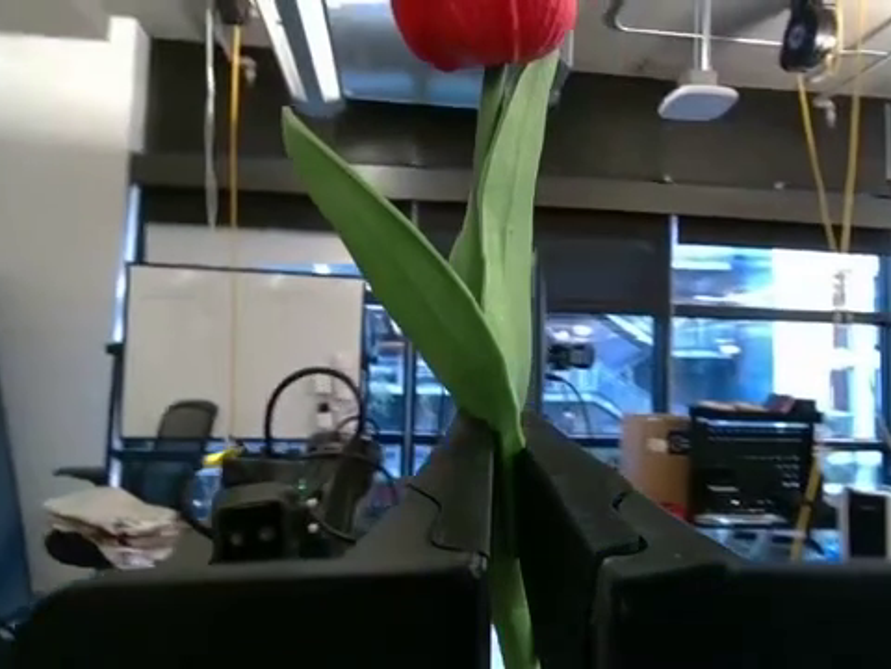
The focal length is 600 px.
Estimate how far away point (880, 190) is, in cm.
398.9
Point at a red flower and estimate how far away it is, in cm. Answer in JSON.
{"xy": [464, 34], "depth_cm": 10.4}
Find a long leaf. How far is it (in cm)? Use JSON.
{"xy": [431, 305], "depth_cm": 9.9}
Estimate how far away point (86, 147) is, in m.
3.121
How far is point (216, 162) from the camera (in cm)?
338.7
